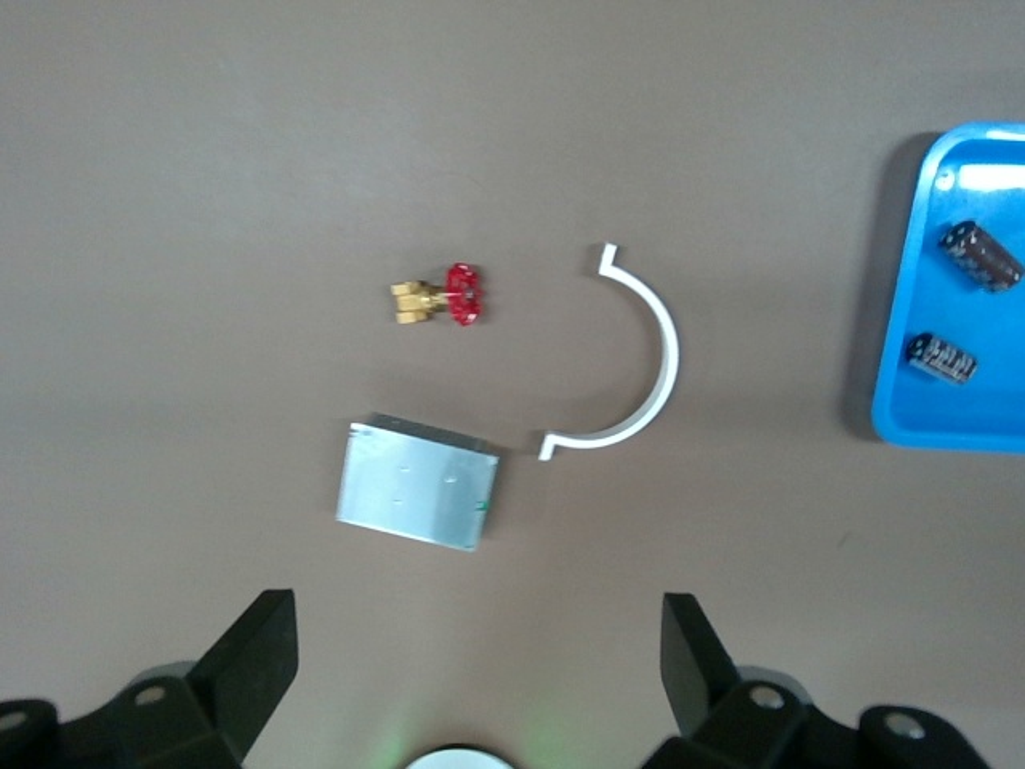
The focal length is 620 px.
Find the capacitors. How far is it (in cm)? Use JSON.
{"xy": [944, 358], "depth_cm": 51.6}
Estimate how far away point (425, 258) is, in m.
0.543
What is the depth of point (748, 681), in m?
0.109
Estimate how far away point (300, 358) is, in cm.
57.1
